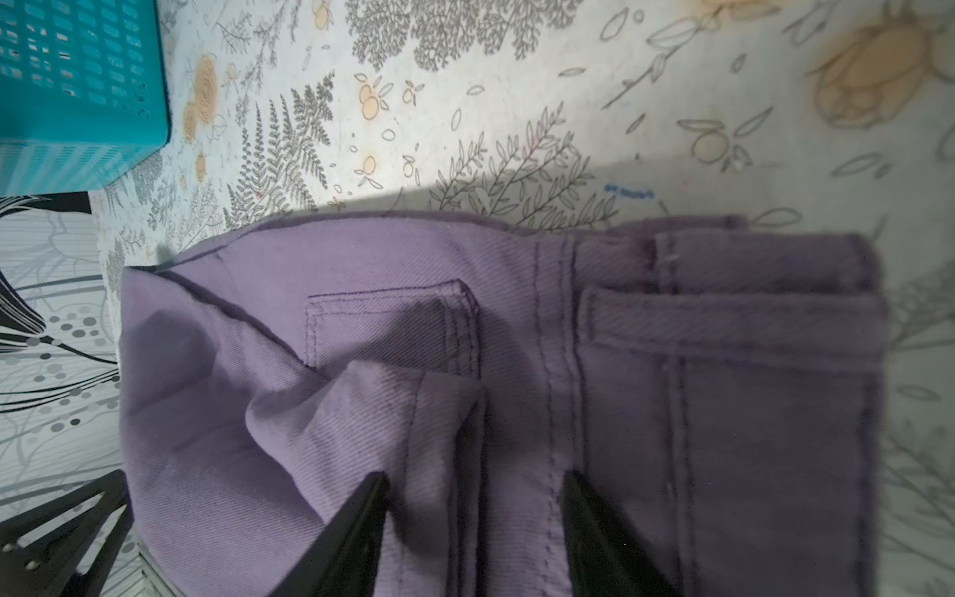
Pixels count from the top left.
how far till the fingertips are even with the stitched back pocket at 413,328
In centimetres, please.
5.4 cm or so.

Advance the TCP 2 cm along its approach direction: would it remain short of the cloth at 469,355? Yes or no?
yes

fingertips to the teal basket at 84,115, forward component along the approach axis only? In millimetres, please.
Approximately 217 mm.

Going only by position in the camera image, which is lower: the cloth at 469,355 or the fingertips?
In the camera image, the fingertips appear lower than the cloth at 469,355.

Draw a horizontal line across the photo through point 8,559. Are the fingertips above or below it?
In the photo, the fingertips are above point 8,559.

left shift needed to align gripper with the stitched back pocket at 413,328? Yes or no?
yes

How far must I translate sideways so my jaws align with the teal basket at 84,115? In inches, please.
Just about 11.6 in to the left.

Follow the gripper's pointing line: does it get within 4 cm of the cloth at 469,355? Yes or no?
yes

